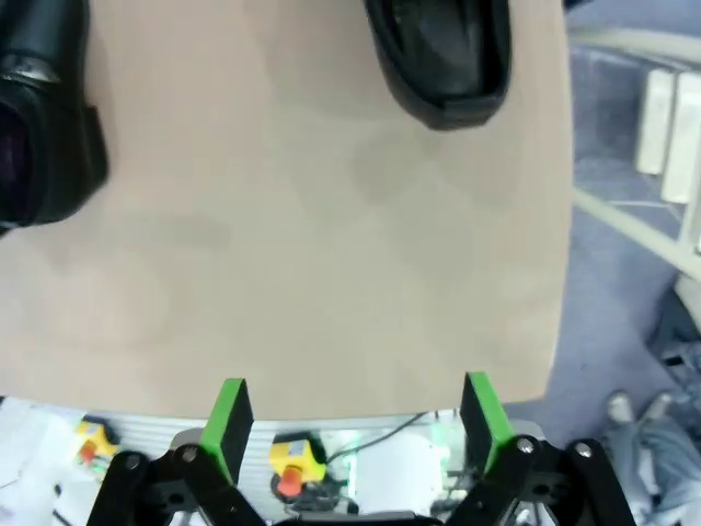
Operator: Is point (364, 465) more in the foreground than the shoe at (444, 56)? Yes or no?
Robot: no
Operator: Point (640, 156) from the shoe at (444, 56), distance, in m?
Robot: roughly 1.074 m
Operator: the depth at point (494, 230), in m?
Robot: About 0.288 m.
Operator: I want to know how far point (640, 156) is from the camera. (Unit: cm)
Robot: It's roughly 87.0 cm from the lens.
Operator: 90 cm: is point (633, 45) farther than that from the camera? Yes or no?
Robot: no
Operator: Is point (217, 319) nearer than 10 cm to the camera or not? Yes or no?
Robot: no
